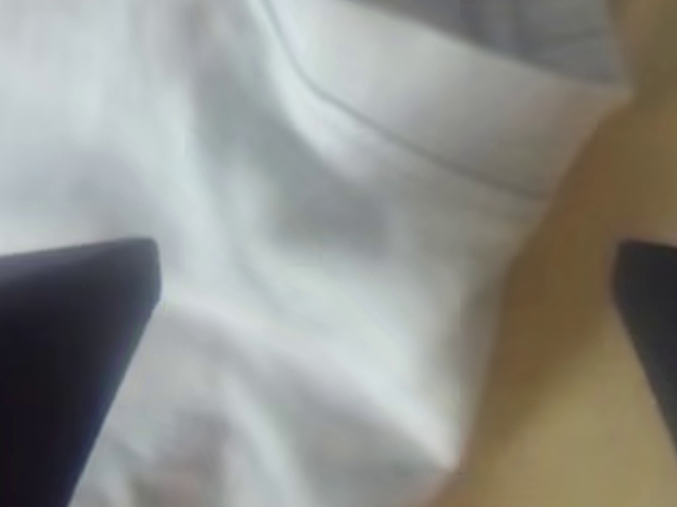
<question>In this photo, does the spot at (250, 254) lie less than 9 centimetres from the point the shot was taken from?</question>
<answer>No.</answer>
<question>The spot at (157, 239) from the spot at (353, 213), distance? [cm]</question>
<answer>4.3 centimetres.</answer>
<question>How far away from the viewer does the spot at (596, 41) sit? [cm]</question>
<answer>13.4 centimetres.</answer>
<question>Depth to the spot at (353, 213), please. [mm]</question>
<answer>147 millimetres.</answer>
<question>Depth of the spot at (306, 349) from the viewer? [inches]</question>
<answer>6.0 inches.</answer>
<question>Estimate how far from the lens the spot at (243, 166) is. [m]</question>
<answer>0.150 metres.</answer>
